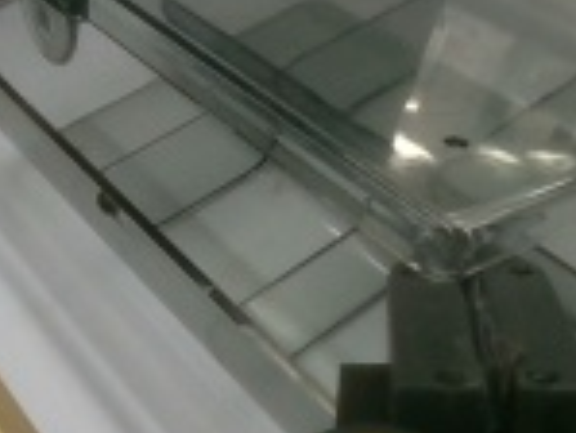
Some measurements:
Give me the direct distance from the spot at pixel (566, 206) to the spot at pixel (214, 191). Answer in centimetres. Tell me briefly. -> Somewhere around 13.5cm.
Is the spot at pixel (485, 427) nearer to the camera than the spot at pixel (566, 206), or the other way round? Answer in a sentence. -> The spot at pixel (485, 427) is nearer the lens.
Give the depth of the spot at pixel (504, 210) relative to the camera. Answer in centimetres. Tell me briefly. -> 9.7cm from the camera.
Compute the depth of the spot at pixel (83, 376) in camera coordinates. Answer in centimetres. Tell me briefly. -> Close to 19.4cm.
